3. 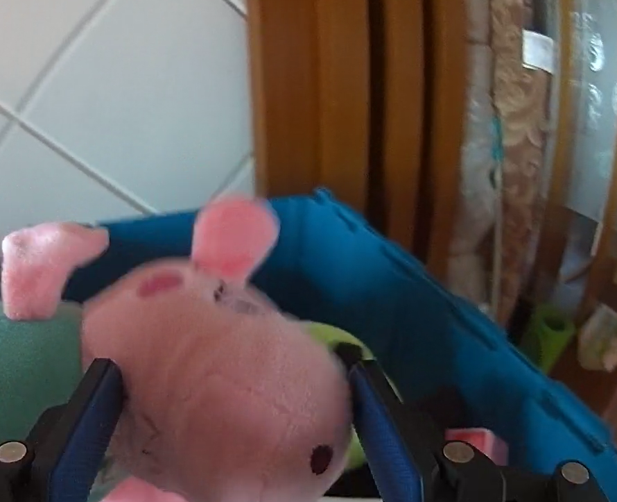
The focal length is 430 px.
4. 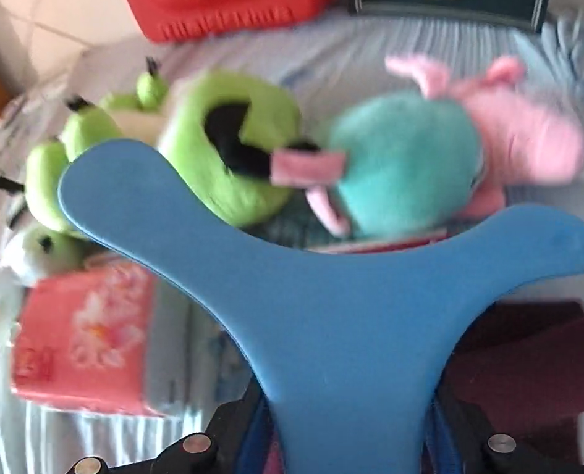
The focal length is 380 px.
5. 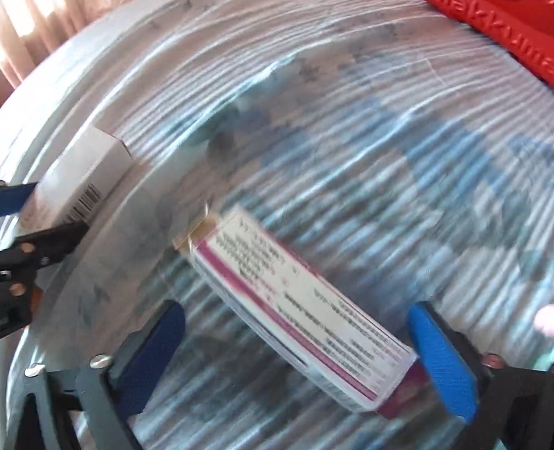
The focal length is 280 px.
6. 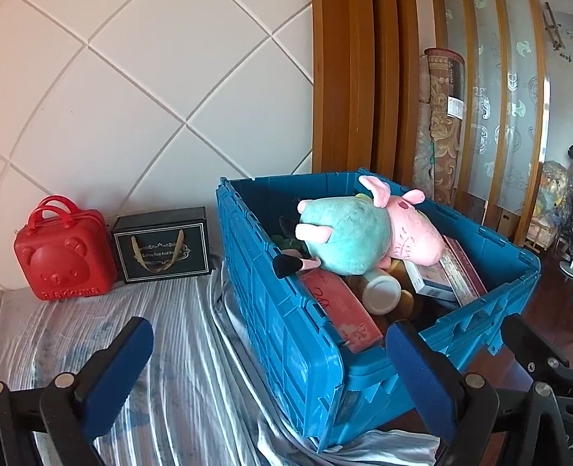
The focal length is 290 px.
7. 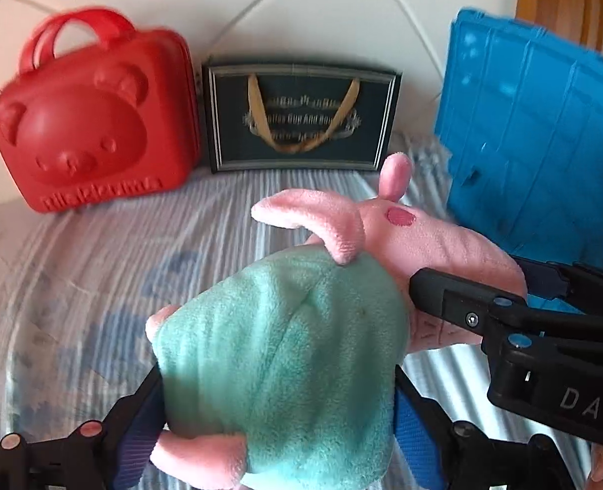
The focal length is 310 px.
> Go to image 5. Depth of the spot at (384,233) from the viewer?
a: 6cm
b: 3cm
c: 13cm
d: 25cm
c
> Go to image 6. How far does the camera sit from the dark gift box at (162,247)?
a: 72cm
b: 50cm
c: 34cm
a
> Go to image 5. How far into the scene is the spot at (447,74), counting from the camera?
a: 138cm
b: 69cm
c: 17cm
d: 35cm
c
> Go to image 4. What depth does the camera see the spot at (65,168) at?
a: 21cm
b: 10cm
a
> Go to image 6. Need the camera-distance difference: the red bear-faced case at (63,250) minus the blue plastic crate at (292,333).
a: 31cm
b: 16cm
a
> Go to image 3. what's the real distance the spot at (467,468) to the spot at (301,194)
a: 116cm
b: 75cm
b
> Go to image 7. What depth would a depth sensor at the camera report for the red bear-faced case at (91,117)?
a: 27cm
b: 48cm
a
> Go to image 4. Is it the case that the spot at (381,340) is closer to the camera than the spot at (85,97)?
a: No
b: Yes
b
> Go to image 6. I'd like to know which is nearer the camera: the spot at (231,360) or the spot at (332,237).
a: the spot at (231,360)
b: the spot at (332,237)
b
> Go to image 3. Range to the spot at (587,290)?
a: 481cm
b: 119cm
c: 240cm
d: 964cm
b
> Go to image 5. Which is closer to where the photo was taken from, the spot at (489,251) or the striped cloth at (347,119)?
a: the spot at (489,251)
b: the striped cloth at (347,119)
a
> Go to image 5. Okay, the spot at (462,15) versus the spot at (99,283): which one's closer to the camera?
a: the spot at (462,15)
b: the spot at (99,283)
b
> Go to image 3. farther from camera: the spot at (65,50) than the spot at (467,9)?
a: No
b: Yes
a
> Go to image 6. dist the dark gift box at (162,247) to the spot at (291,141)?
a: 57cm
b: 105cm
a
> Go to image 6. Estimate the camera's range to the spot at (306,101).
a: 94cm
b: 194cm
a
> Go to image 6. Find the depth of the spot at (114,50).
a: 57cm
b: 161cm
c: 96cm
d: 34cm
a
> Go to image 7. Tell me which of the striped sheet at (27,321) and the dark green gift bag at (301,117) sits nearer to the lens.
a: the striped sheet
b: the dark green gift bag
a
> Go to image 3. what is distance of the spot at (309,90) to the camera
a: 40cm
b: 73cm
b
